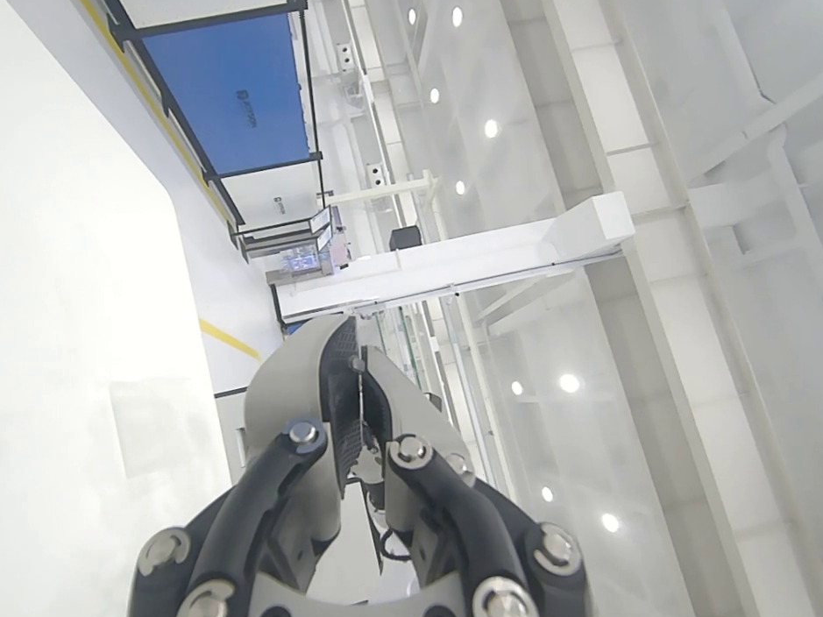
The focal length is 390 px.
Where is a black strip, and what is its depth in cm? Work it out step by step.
Pixel: (296, 3)
Endpoints: (112, 34), (305, 1)
Size in the image = √((305 − 112)² + (34 − 1)²) = 196 px
Physical size ≈ 80.5 cm
Distance from the camera = focal length × physical size ÷ size in the image = 390 × 80.5 ÷ 196 = 160.2 cm
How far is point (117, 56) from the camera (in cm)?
164.0
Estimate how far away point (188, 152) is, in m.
2.222
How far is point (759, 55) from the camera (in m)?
2.513
